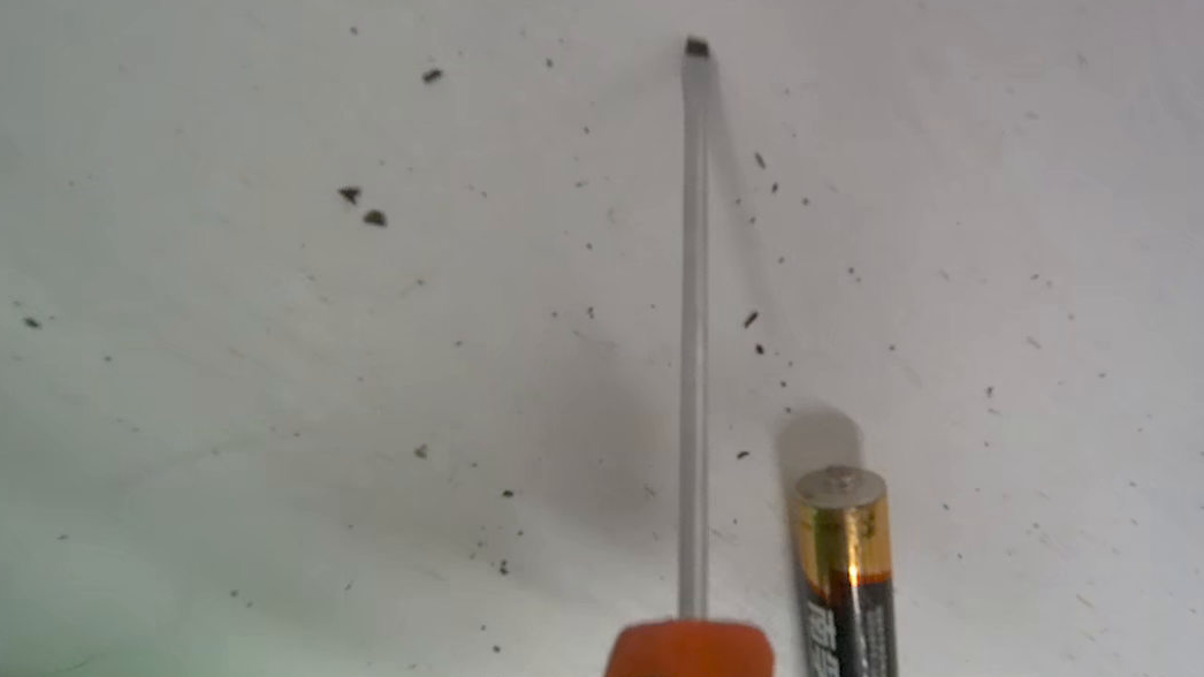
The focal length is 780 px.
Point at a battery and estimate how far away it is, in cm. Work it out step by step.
Position in the image: (848, 625)
Opposite edges: (802, 630), (895, 622)
Span in the image = √((895 − 802)² + (630 − 622)²) = 93 px
Actual span ≈ 1.5 cm
Distance = focal length × actual span / span in the image = 780 × 1.5 / 93 = 12.6 cm
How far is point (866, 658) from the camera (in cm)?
12.5
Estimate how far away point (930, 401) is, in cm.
12.6
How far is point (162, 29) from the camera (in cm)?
9.8
